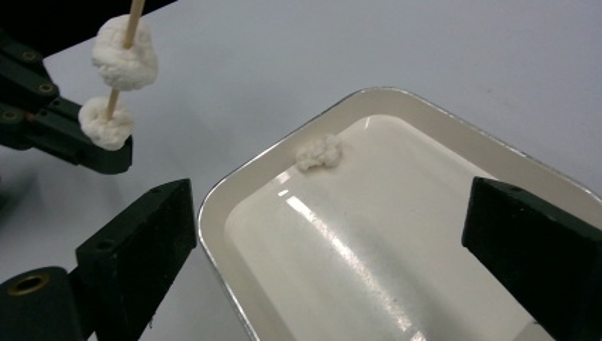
Q: How wide do my fingers need to spread to hold the small white cotton ball near (107, 131), in cm? Use a full sentence.
A: A gripper closing on the small white cotton ball near (107, 131) needs an opening of about 2.3 centimeters.
Q: depth from camera for the skewer
Answer in cm. Use a full sentence.
A: The range from the camera to the skewer is 10.8 centimeters.
